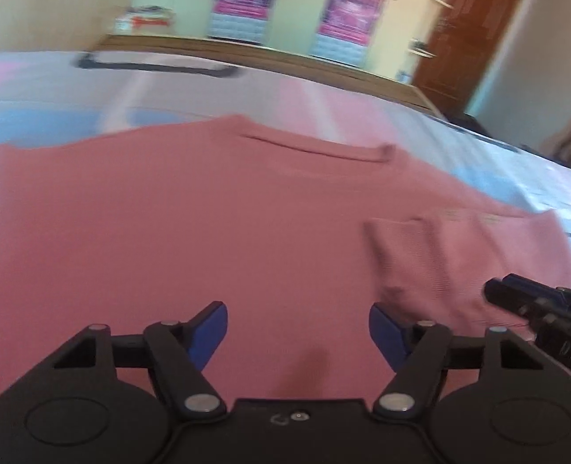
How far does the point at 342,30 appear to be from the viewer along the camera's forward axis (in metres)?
2.026

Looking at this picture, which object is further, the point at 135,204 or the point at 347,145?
the point at 347,145

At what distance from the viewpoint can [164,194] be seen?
9.01 inches

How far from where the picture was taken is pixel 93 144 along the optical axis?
247 mm

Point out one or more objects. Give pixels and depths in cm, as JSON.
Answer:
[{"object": "pink shirt", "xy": [184, 231], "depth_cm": 21.1}, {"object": "bedsheet", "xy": [530, 178], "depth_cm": 46.1}]

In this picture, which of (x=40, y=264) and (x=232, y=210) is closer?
(x=40, y=264)

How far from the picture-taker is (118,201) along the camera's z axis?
21.3cm

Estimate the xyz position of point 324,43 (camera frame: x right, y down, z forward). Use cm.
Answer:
(27.0, -136.2, 209.2)

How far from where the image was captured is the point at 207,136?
0.949ft

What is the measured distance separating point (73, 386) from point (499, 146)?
67.3 centimetres

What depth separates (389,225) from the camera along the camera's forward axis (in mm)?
267

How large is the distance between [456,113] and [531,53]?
114.9 centimetres

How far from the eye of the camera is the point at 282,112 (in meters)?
0.359

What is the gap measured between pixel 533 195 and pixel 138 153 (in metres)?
0.546

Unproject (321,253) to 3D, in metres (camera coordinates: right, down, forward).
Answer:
(0.025, 0.015, 0.227)

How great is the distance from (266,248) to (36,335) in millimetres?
156

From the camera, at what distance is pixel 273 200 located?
0.826 feet

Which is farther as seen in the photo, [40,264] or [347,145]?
[347,145]
